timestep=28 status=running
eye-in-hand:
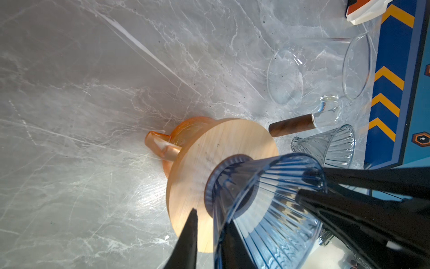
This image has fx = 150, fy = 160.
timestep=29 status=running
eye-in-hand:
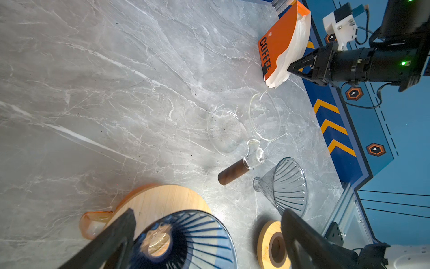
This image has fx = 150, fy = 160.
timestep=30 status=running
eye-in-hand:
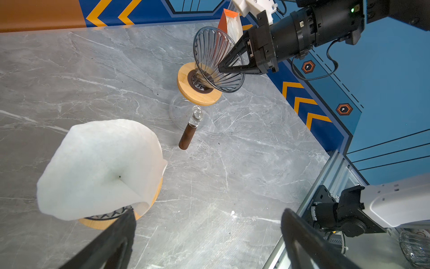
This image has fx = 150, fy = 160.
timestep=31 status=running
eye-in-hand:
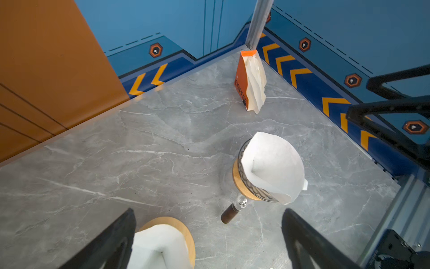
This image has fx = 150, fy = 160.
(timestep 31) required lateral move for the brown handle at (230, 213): right
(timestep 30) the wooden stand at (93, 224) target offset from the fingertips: 14 centimeters left, then 9 centimeters down, then 6 centimeters forward
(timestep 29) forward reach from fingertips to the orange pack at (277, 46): 39 centimeters
